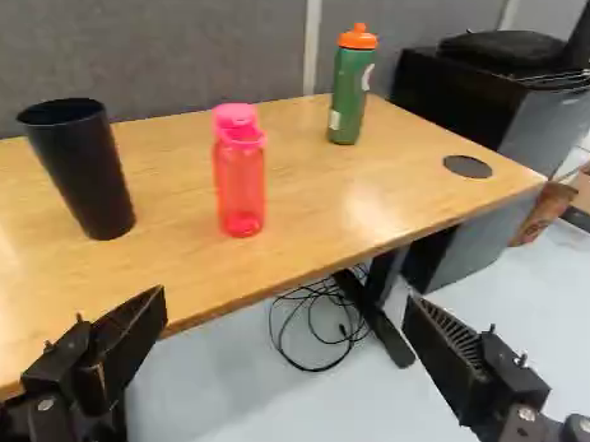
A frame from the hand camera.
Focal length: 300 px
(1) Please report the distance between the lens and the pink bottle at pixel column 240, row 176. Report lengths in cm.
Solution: Estimated at 36.8 cm.
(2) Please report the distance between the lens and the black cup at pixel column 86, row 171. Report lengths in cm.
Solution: Estimated at 34.7 cm.
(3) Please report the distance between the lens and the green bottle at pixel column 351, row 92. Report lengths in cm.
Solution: Estimated at 60.1 cm.
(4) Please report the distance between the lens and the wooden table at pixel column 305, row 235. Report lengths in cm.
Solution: Estimated at 44.7 cm.
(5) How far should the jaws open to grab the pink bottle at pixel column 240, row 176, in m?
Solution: 0.063 m, roughly.
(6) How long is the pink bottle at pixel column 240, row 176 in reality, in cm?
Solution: About 17.5 cm, I think.
